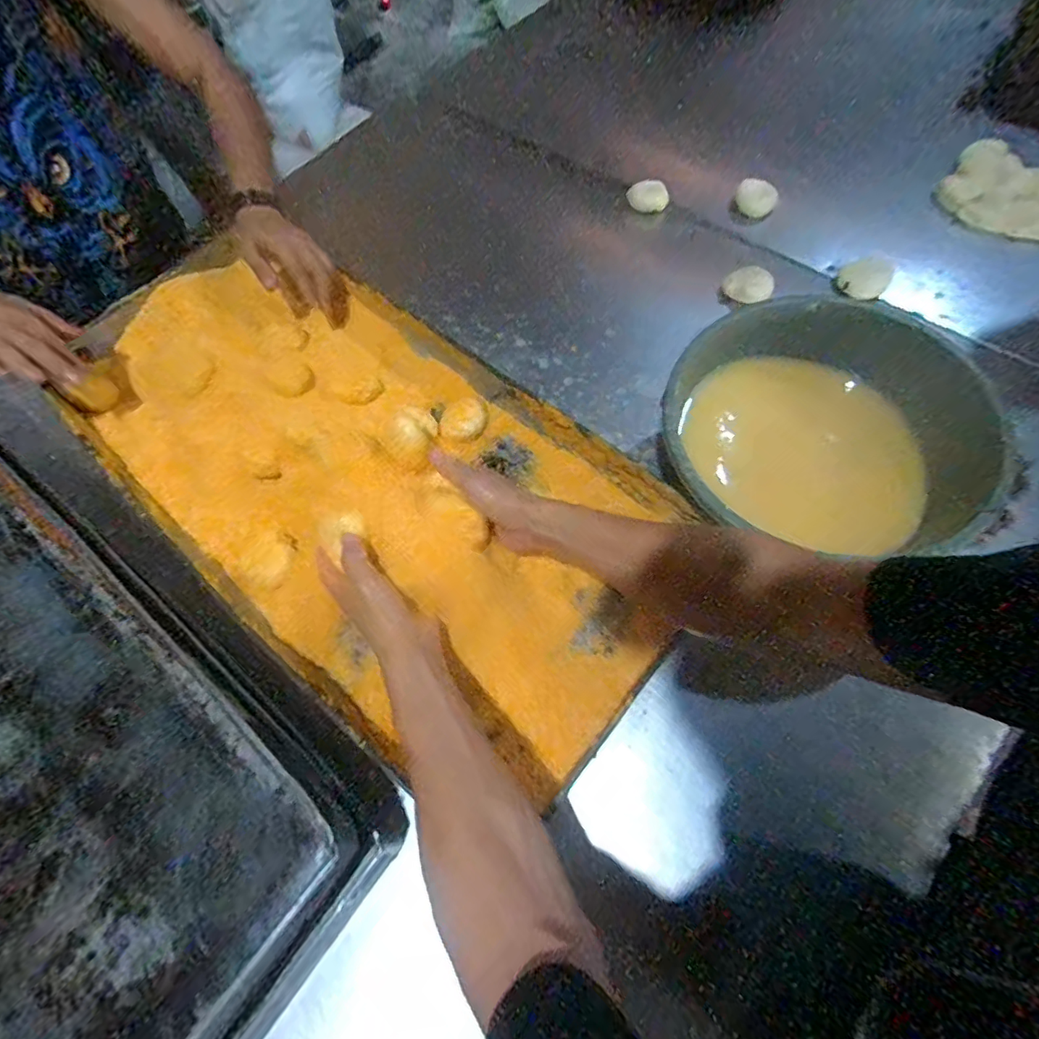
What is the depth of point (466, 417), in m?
0.612
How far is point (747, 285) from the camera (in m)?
0.675
